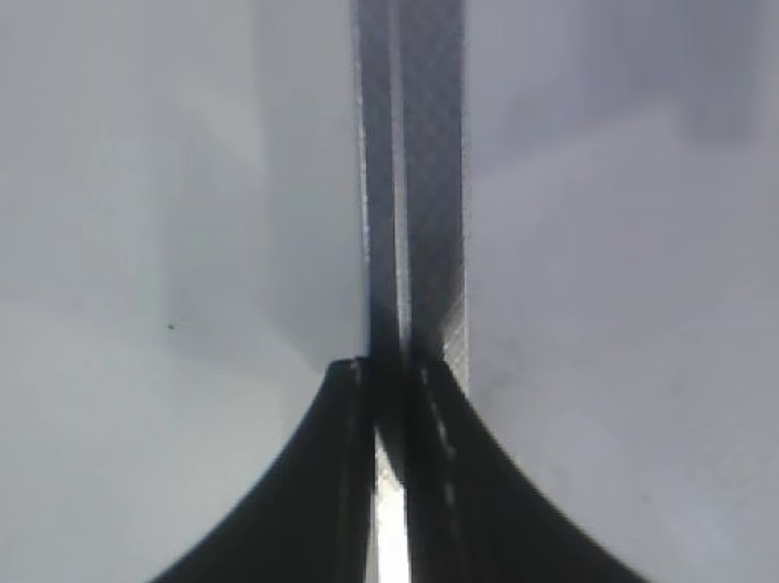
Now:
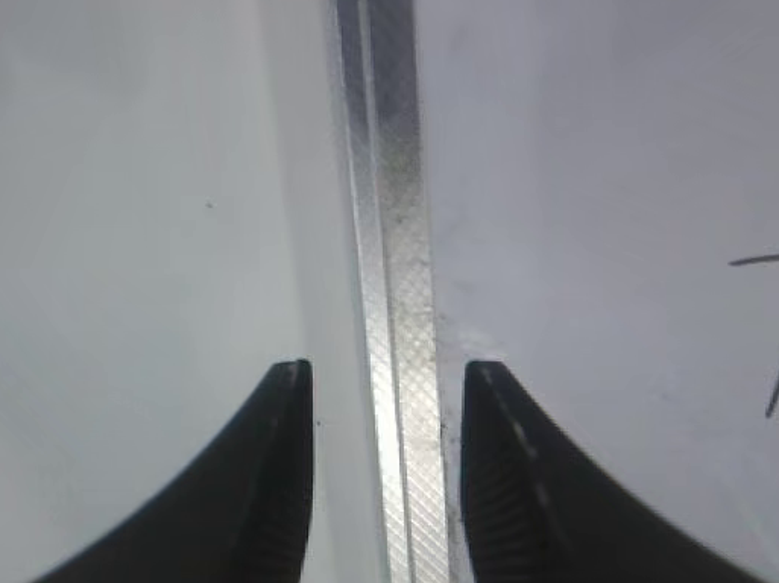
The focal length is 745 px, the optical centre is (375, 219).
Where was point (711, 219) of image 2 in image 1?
out of view
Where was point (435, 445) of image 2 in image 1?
out of view
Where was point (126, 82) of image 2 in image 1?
[60, 156]
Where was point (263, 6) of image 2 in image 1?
[259, 61]
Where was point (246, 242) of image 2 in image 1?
[213, 389]
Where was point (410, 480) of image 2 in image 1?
out of view
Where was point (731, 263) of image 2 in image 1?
out of view
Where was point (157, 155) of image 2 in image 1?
[95, 260]
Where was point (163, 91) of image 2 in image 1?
[111, 171]
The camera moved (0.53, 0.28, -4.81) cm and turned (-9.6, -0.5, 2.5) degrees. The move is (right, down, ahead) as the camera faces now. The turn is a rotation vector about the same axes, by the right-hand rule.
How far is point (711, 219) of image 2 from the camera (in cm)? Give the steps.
In image 1: out of view, so can't triangulate
Estimated depth ≈ 17.1 cm
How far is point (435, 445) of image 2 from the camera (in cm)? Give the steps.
In image 1: out of view, so can't triangulate
Estimated depth ≈ 19.4 cm
